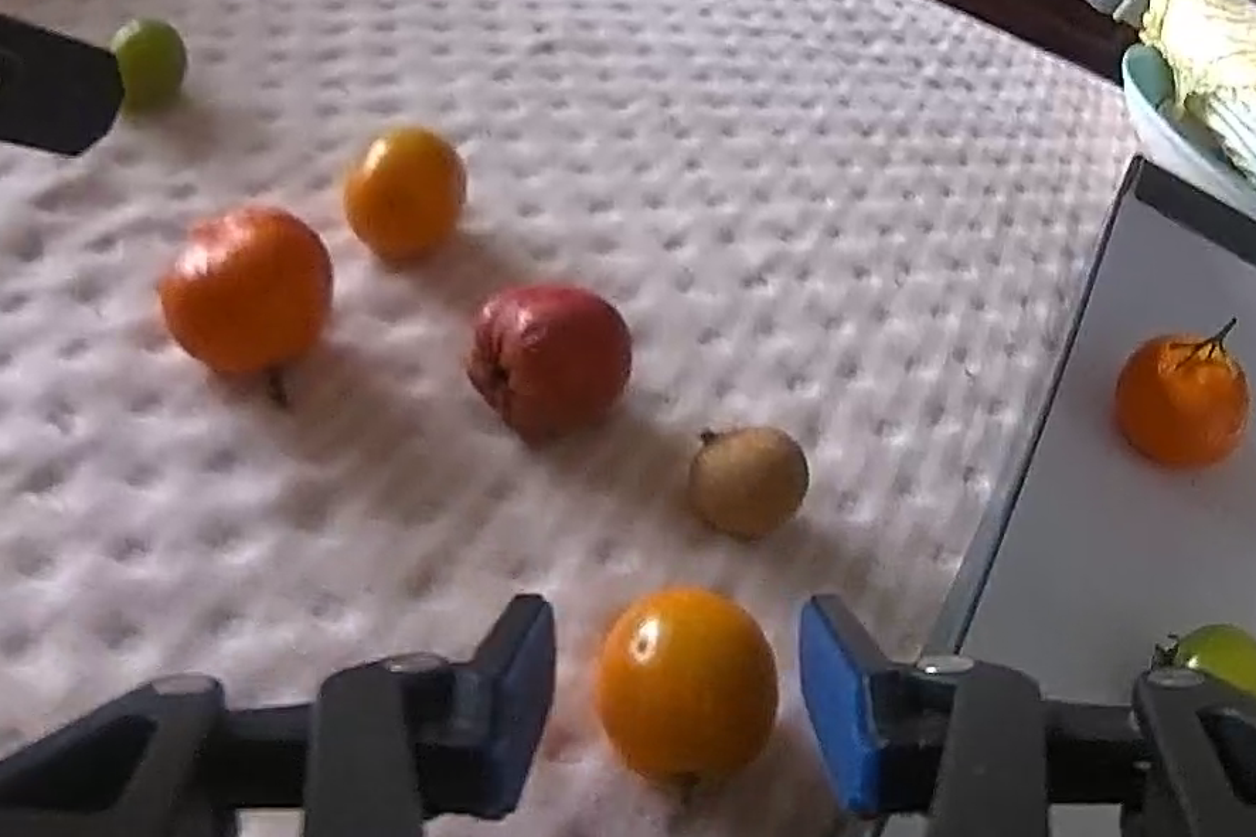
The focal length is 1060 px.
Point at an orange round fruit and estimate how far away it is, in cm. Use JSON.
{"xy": [686, 686], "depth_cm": 16.8}
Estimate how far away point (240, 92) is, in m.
0.309
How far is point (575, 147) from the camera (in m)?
0.330
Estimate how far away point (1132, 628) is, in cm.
22.9
